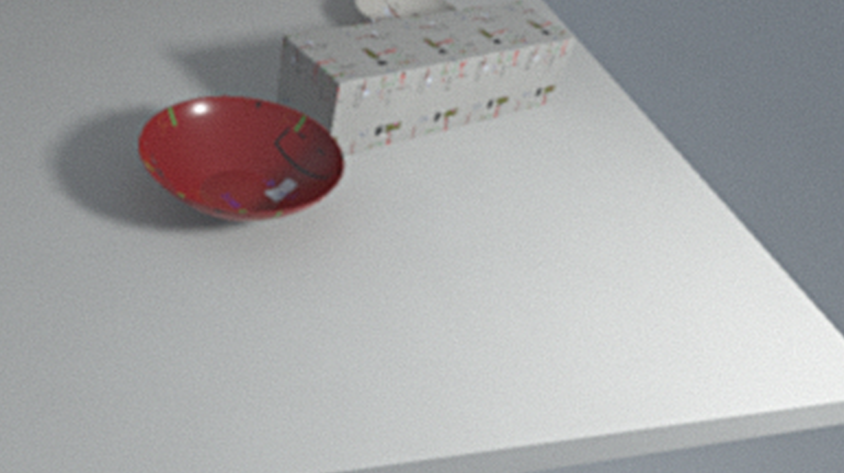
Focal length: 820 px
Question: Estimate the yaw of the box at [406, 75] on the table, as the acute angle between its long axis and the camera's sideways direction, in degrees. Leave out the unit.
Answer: 39

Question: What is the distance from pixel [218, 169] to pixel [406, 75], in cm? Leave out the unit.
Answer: 14.2

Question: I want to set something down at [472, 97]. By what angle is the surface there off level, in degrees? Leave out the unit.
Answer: 90

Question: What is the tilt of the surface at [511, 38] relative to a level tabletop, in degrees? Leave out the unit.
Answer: 1

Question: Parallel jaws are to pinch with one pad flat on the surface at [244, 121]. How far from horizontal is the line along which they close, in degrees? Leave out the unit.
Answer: 45

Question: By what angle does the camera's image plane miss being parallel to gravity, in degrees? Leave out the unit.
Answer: 37

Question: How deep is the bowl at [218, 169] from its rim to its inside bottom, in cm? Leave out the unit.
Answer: 3.2

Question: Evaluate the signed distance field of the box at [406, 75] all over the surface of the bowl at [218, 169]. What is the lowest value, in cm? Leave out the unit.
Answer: 1.4

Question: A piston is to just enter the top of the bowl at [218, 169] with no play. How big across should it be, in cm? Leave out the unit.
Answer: 11.9

